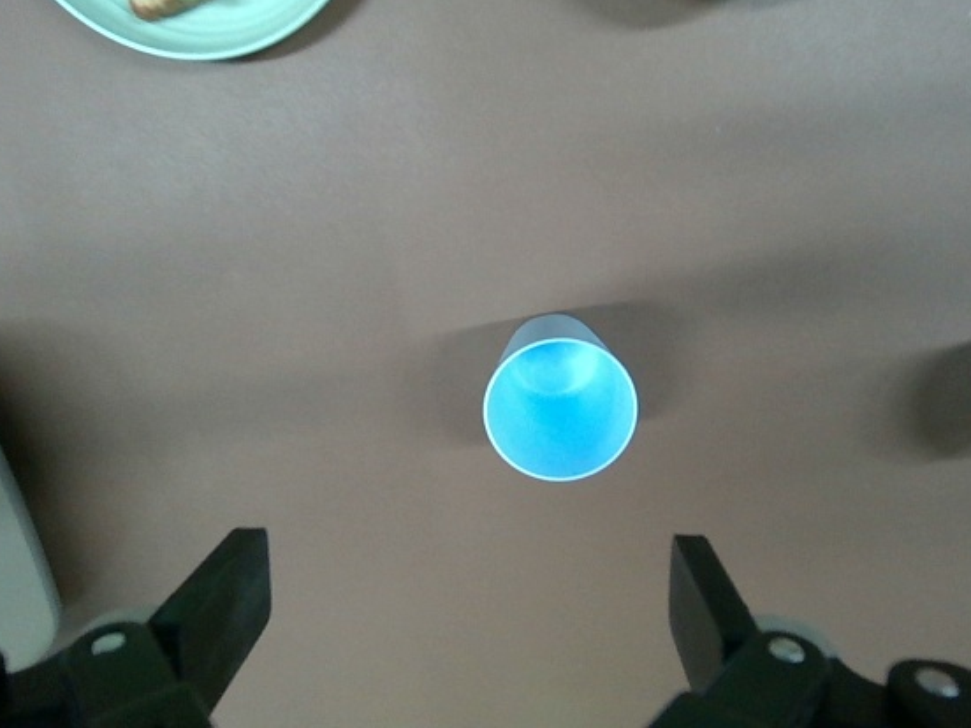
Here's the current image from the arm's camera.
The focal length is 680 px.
Query: am i left of the cup @ 562,398
Result: Yes.
Query: How far is the cup @ 562,398 from me, looking through this camera, in inches? Round it. Leave out the unit.
Result: 17
